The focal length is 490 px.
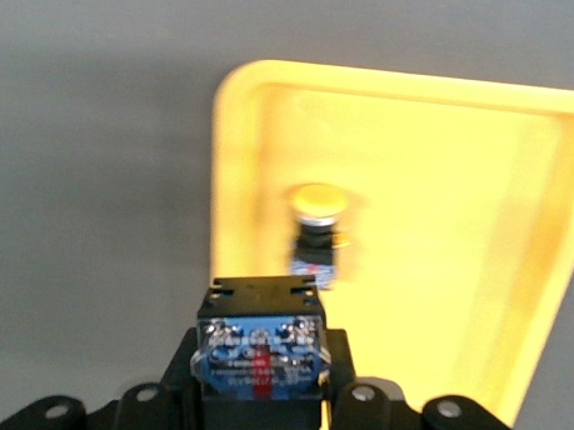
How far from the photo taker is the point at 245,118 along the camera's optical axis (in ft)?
1.094

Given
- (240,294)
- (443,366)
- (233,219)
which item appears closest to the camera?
(240,294)

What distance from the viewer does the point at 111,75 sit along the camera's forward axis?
0.350 meters

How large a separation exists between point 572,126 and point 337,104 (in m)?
0.161

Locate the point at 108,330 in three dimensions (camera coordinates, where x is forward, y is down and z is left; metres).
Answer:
(0.461, 0.109, 0.169)

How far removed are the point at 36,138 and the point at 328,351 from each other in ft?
1.094

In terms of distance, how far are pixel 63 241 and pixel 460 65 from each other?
1.148ft

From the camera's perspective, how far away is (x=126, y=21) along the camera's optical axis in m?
0.332

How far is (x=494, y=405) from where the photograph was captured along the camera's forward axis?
0.430m

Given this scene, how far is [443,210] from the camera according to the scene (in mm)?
372

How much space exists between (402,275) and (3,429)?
0.335 meters

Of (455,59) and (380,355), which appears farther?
(380,355)

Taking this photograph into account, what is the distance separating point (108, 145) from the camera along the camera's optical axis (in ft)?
1.232

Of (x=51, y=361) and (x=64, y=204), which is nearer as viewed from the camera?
(x=64, y=204)

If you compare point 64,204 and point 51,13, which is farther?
point 64,204

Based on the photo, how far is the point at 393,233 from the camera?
385mm

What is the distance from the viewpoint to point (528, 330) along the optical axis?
385 millimetres

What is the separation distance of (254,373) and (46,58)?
0.319 m

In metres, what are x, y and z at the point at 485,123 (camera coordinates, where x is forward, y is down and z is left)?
(0.339, -0.065, -0.141)

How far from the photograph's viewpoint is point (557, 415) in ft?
1.504

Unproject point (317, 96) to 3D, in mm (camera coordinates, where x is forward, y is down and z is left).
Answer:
(340, -84, -21)

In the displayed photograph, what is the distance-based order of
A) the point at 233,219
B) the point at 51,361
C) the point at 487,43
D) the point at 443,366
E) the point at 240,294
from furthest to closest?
the point at 51,361 > the point at 443,366 > the point at 233,219 > the point at 487,43 > the point at 240,294
